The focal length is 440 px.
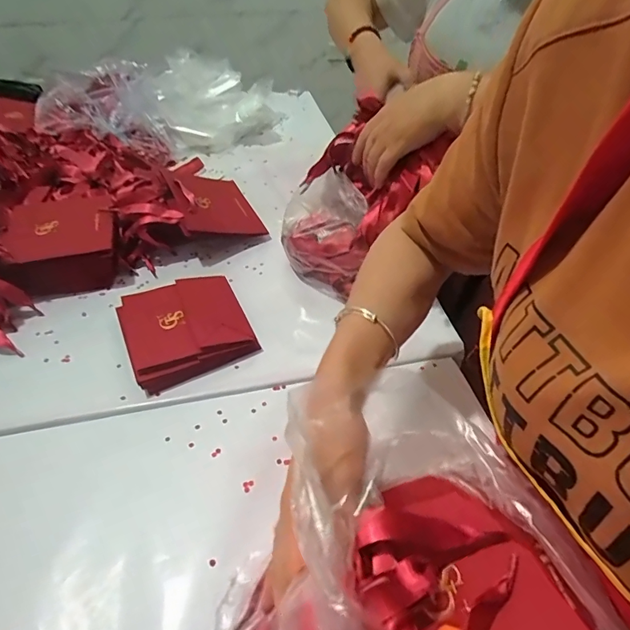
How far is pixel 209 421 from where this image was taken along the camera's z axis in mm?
475

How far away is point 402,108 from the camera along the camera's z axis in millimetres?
477

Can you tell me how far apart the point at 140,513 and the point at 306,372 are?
0.22 metres

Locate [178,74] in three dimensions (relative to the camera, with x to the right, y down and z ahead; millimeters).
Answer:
(-286, -503, 911)

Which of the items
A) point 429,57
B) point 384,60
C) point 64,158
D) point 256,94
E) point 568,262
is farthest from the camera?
point 256,94

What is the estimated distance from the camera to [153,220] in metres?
0.62

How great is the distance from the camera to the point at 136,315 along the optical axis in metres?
0.55

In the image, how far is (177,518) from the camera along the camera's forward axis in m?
0.41

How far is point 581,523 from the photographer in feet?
0.60

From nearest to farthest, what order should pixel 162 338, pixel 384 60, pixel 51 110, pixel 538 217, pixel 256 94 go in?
pixel 538 217 → pixel 162 338 → pixel 384 60 → pixel 51 110 → pixel 256 94

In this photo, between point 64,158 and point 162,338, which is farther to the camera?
point 64,158

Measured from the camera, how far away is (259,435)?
463 mm

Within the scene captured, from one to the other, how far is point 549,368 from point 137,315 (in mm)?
493

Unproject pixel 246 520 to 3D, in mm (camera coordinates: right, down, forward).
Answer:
(-63, 188, 398)

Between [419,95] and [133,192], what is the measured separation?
0.43 m

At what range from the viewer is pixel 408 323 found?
357mm

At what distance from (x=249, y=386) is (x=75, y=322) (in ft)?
0.86

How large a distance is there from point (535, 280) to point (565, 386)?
51mm

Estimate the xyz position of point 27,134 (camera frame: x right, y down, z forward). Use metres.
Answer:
(-0.559, -0.350, 0.845)

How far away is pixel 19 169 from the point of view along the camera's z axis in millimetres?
768

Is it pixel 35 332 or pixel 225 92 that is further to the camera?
pixel 225 92

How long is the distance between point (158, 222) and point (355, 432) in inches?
18.88

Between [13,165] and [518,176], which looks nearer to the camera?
[518,176]
